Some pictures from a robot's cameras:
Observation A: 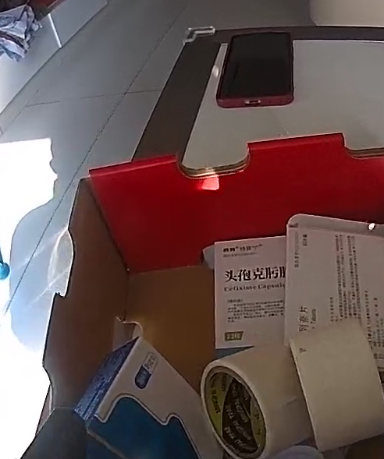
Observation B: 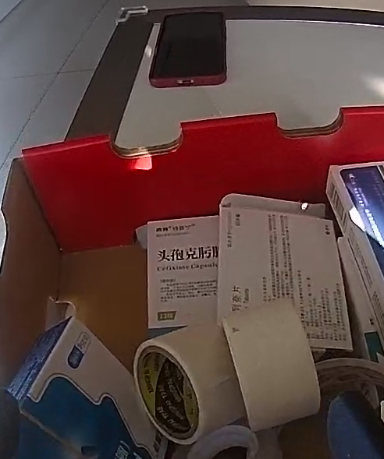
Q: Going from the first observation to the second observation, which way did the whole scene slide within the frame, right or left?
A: left
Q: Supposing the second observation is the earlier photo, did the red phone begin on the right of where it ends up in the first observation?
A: no
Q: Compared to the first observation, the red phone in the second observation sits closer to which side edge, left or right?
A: left
